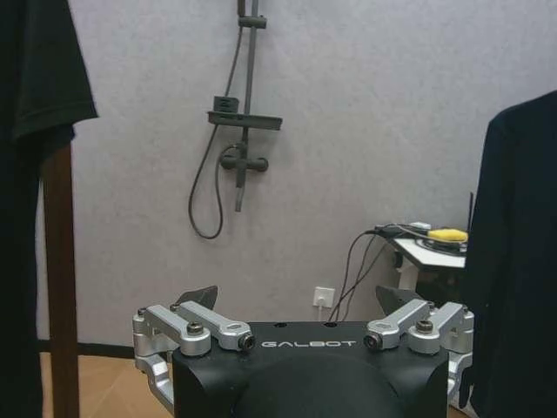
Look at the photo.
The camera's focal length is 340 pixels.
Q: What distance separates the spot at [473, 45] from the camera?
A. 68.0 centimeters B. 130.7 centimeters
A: B. 130.7 centimeters
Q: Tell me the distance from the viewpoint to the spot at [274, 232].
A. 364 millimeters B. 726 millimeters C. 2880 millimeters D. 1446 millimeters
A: D. 1446 millimeters
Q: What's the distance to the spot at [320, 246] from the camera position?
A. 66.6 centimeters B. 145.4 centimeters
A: B. 145.4 centimeters
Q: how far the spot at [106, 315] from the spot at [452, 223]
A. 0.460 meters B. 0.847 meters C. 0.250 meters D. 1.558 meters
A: D. 1.558 meters
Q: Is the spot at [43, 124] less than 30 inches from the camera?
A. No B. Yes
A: B. Yes
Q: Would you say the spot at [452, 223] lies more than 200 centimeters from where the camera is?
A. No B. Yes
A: A. No
